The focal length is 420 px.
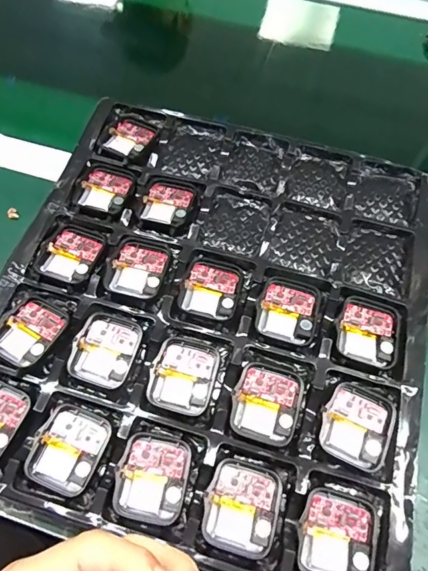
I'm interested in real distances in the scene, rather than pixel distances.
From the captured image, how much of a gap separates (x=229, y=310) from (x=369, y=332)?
0.09 meters

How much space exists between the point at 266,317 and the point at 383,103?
85.1 cm

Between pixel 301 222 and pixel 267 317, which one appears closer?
pixel 267 317

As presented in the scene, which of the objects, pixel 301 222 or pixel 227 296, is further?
pixel 301 222

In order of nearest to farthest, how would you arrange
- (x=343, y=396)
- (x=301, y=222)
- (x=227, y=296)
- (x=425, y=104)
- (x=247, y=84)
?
(x=343, y=396) → (x=227, y=296) → (x=301, y=222) → (x=425, y=104) → (x=247, y=84)

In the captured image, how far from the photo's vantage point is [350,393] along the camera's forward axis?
246 mm

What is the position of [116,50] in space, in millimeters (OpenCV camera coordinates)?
(-245, -589, 1058)

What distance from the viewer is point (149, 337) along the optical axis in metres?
0.26

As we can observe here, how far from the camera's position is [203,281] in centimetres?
27.6

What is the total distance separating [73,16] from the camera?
94.7 centimetres

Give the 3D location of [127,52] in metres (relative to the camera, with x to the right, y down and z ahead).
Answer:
(-0.219, -0.592, 1.071)

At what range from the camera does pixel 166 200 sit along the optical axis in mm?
307

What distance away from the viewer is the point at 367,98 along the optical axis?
94.2 cm

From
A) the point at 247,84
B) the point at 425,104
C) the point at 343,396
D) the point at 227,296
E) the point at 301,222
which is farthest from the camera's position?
the point at 247,84

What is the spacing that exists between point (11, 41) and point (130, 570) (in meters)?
1.07

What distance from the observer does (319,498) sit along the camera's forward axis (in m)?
0.22

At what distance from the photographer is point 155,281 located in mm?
275

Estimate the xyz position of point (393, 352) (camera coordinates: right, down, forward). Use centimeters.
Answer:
(10.7, 4.0, 25.4)

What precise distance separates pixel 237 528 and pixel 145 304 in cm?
13.6

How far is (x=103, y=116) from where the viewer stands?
33.6cm

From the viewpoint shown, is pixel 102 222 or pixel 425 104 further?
pixel 425 104

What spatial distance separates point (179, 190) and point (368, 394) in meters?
0.19

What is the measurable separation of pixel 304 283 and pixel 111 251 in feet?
0.43
